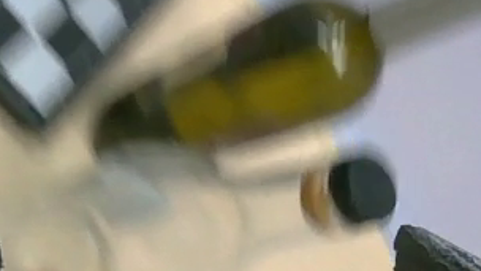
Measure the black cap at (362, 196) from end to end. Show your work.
Real size ≈ 2.3 cm
Endpoints: (358, 157), (365, 222)
Apparent size = √((365 - 358)² + (222 - 157)²) = 65 px
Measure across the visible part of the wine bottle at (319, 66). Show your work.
Real size ≈ 6.2 cm
Endpoints: (288, 4), (342, 111)
Apparent size = √((342 - 288)² + (111 - 4)²) = 120 px
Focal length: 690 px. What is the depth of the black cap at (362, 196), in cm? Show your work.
Distance from the camera = focal length · real size / apparent size = 690 · 2.3 / 65 = 24.4 cm
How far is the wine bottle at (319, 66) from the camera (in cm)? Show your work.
Distance from the camera = focal length · real size / apparent size = 690 · 6.2 / 120 = 35.6 cm
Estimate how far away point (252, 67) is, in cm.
36.2
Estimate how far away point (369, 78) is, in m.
0.344
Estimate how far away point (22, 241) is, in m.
0.427
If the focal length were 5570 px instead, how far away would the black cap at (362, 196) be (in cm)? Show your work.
Distance from the camera = focal length · real size / apparent size = 5570 · 2.3 / 65 = 197.1 cm
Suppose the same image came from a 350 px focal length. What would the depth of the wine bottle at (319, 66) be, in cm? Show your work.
Distance from the camera = focal length · real size / apparent size = 350 · 6.2 / 120 = 18.1 cm
